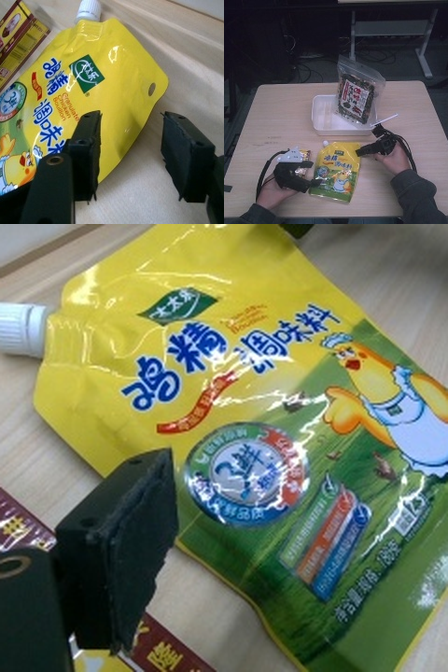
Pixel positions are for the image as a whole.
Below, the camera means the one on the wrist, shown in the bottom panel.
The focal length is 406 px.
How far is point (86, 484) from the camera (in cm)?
14.6
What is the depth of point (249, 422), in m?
0.152
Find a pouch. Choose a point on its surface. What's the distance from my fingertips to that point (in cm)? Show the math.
Where the fingertips would meet: at (320, 471), depth ≈ 11.2 cm
Pouch: at (262, 411), depth ≈ 15.5 cm
Ahead = object depth - fingertip depth = 15.5 - 11.2 = 4.3 cm
Right of the fingertips ≈ -1.8 cm
Down from the fingertips ≈ -2.0 cm
Distance = √(ahead² + right² + down²) = √(4.3² + (-1.8)² + (-2.0)²) = 5.1 cm
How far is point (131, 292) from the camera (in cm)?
18.3
